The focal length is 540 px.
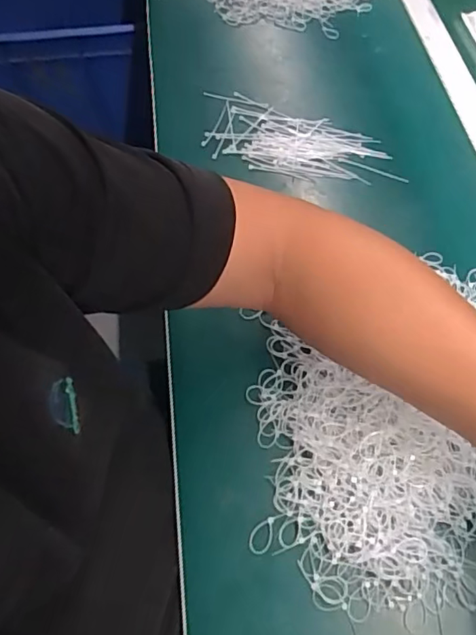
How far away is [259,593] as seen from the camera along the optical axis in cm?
38.6

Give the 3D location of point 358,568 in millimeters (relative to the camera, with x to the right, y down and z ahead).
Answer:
(86, 170, 375)

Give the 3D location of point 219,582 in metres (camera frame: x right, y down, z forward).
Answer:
(-0.008, 0.179, 0.394)

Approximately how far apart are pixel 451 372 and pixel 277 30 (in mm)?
565

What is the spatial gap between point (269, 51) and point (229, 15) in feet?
0.286

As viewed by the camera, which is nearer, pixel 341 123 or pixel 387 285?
pixel 387 285

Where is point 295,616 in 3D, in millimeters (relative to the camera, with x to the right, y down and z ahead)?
(42, 197, 376)

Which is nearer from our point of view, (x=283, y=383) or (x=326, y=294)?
(x=326, y=294)

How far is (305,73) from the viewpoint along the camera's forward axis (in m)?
0.639

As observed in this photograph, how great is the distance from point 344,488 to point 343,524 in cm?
2.3

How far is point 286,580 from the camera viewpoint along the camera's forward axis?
0.385m

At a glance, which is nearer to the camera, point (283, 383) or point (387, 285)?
point (387, 285)

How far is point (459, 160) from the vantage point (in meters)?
0.543

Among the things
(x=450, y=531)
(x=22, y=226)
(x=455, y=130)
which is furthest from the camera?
(x=455, y=130)

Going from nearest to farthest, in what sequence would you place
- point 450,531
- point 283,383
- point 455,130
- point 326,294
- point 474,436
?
point 474,436 → point 326,294 → point 450,531 → point 283,383 → point 455,130

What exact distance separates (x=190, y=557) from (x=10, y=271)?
25.6 centimetres

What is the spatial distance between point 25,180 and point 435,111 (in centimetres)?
50.5

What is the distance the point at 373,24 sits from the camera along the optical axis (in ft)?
2.233

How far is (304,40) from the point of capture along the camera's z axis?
67.2 cm

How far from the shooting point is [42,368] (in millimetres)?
271

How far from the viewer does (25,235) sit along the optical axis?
0.244 m

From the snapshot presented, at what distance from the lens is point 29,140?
24.7 centimetres

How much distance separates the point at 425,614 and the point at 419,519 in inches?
2.30
